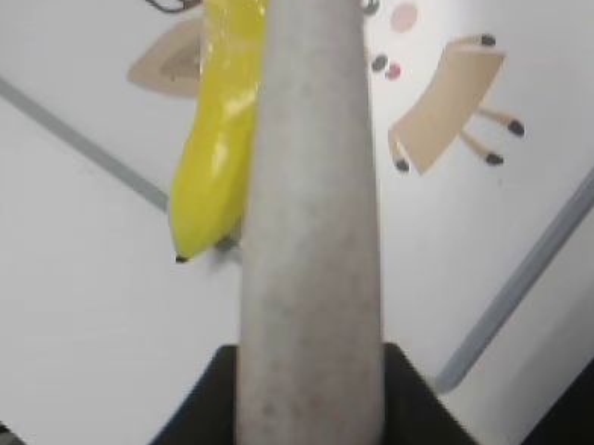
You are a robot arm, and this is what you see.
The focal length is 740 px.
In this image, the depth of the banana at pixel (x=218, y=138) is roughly 12.4 inches.
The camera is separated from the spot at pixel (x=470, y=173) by 12.4 inches.
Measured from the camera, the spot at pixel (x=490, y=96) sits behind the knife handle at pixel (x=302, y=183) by 8.6 inches.
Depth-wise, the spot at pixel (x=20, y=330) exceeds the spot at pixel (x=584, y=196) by 3.9 inches.
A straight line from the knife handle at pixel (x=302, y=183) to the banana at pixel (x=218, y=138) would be 8.9 inches long.
